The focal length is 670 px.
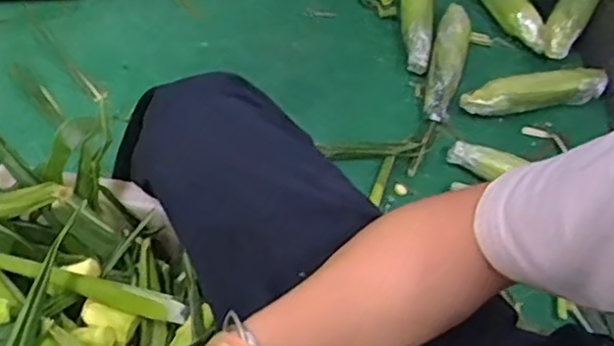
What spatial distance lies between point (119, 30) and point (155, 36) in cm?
6.9

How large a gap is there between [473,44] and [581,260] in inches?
38.72

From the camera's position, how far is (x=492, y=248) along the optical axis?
0.389m

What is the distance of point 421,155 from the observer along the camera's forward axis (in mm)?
1078

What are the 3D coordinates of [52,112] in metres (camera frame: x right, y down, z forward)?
(-0.412, -0.098, 1.052)

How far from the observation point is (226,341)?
12.90 inches

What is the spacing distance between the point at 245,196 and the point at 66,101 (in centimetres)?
70.9

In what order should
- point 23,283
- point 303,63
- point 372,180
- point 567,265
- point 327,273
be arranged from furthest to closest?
1. point 303,63
2. point 372,180
3. point 23,283
4. point 327,273
5. point 567,265

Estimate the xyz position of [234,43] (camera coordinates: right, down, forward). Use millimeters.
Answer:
(-133, -238, 1218)

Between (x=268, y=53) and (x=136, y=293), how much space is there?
75.3cm

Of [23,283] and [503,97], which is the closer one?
[23,283]

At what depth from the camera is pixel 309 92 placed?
3.993ft

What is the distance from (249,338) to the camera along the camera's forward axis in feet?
1.094

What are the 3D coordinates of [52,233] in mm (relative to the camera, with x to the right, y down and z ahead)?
(-232, 56, 596)

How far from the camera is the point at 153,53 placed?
113.7 centimetres

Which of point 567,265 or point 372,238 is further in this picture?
point 372,238

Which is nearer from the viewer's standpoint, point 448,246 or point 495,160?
point 448,246

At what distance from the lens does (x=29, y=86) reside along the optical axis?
1.082 metres

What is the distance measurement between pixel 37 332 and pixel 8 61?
767 mm

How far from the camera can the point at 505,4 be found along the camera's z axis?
50.01 inches

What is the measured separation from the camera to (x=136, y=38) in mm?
1151

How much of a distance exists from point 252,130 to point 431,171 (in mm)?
630

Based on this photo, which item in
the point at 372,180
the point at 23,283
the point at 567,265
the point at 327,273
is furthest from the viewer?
the point at 372,180
